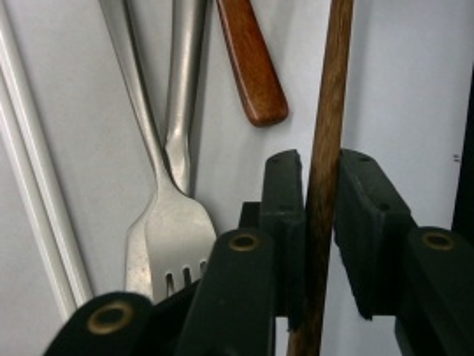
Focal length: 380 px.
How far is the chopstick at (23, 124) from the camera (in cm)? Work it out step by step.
Physical size ≈ 1.4 cm
Endpoints: (1, 132), (38, 120)
Size in pixels = √((38 − 1)² + (132 − 120)²) = 39 px
Distance from the camera = focal length × physical size ÷ size in pixels = 380 × 1.4 ÷ 39 = 13.6 cm
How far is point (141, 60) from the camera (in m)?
0.147
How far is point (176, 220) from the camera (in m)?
0.129
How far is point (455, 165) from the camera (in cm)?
14.5
